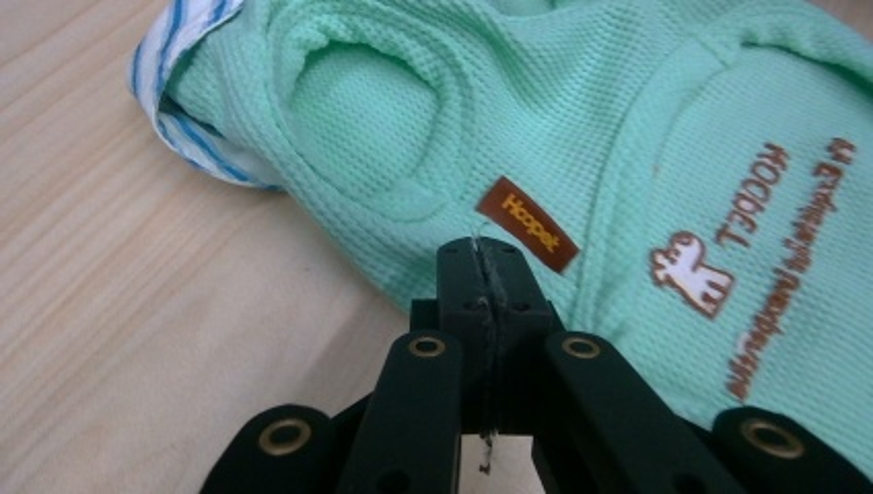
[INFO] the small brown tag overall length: 1.1 inches.
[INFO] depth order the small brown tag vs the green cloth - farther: The green cloth.
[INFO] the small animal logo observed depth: 4.6 inches.
